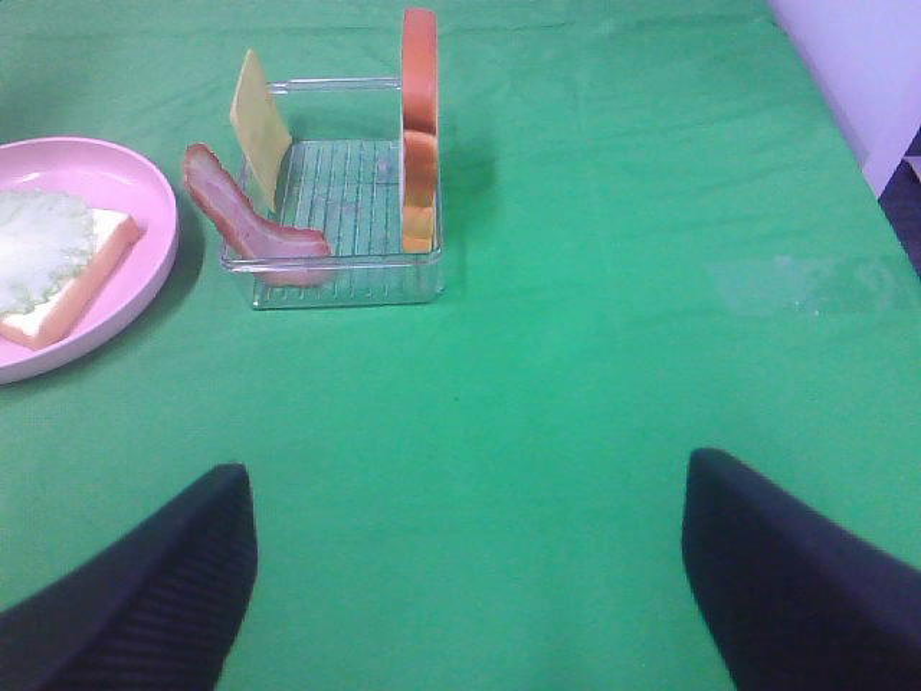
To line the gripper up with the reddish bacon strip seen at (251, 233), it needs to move 12.2cm left.
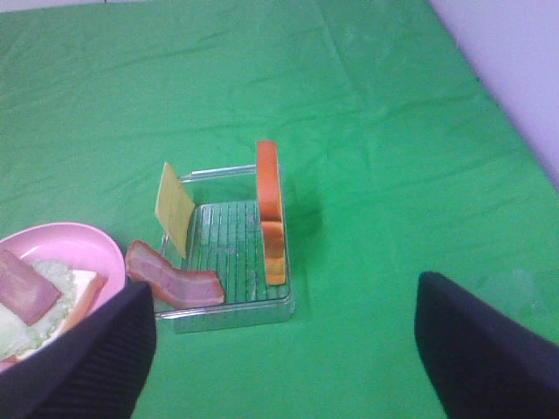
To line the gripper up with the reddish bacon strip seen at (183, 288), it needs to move 9.1cm left.
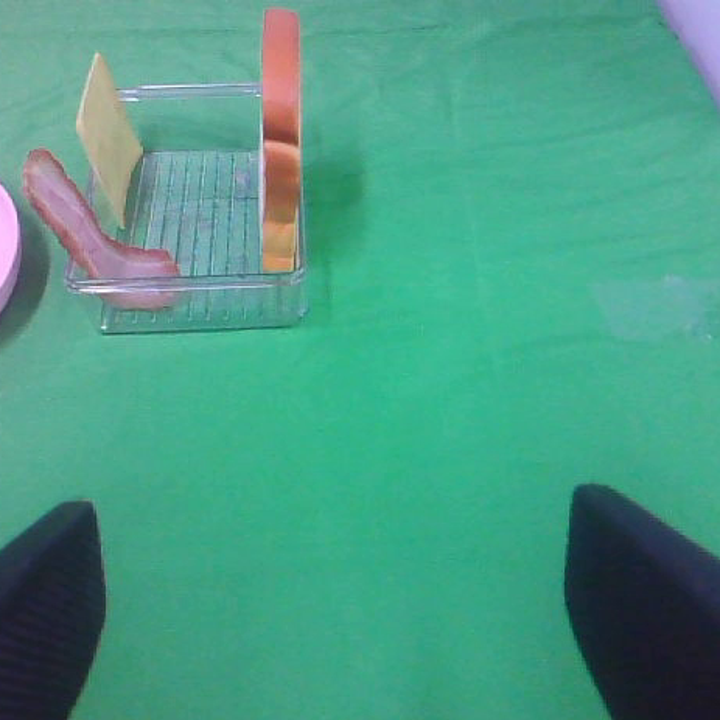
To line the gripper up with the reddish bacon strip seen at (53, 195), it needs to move 13.8cm left.
